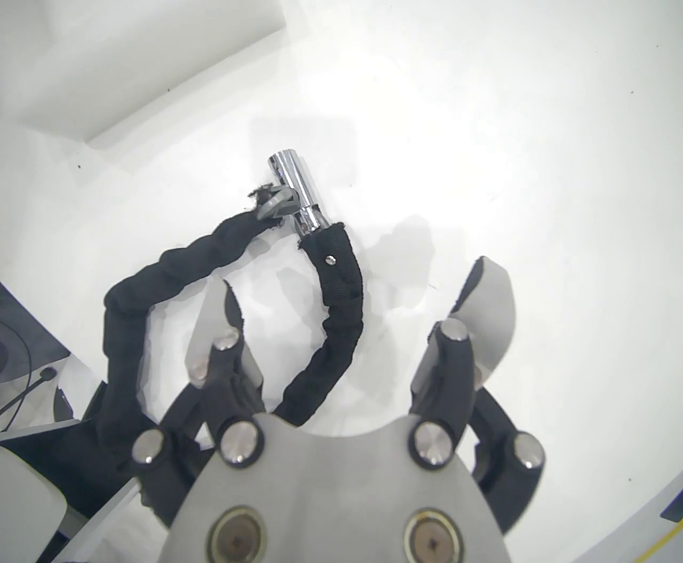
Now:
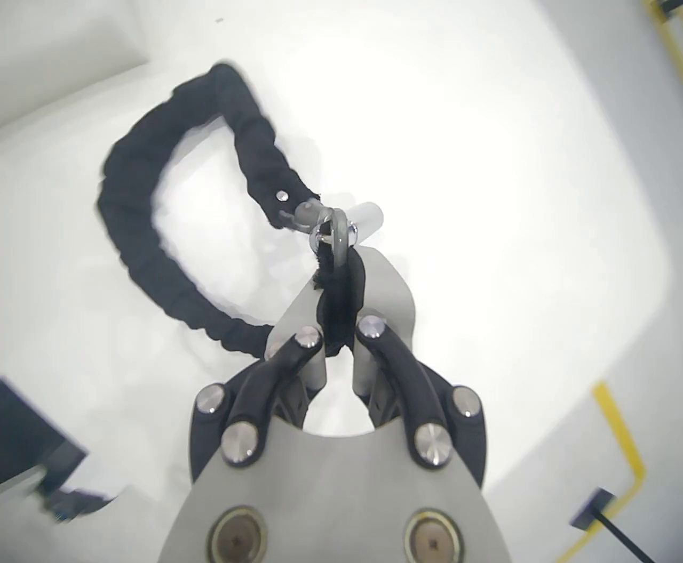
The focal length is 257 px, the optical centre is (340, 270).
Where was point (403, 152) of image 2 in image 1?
[600, 110]
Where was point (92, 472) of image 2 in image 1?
hidden
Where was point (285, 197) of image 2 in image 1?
moved
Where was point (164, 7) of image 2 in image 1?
out of view
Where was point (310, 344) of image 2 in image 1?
moved
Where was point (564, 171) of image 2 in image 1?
out of view
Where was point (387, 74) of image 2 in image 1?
[572, 15]
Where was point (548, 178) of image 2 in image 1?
out of view
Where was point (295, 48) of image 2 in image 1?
out of view
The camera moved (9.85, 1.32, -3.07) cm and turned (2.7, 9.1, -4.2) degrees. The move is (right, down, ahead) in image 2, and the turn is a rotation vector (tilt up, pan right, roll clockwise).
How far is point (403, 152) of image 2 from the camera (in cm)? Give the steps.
Same point in image 1: (600, 110)
Lens distortion: too large to triangulate
Depth ≈ 21.3 cm
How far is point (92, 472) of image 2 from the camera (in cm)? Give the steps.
Same point in image 1: hidden, so can't triangulate
Depth ≈ 20.3 cm
